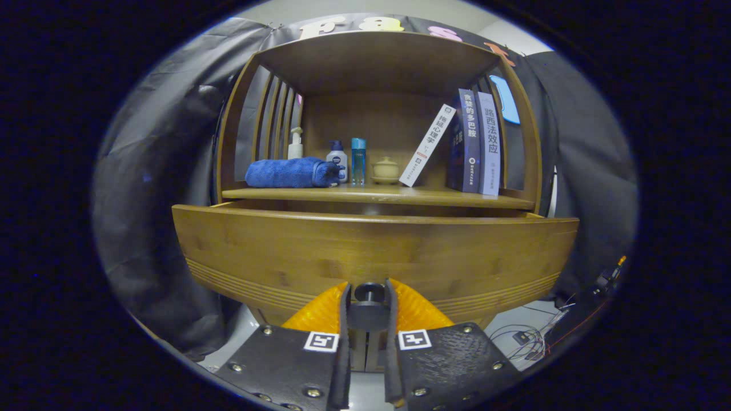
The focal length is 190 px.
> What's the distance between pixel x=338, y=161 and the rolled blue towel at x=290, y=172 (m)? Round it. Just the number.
0.23
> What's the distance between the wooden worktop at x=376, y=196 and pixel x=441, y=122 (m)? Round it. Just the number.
0.29
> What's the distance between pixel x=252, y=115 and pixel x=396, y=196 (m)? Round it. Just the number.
0.74
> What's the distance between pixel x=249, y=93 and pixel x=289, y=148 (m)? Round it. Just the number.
0.46
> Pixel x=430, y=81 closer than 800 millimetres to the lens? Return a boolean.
true
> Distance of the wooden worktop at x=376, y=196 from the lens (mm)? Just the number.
236
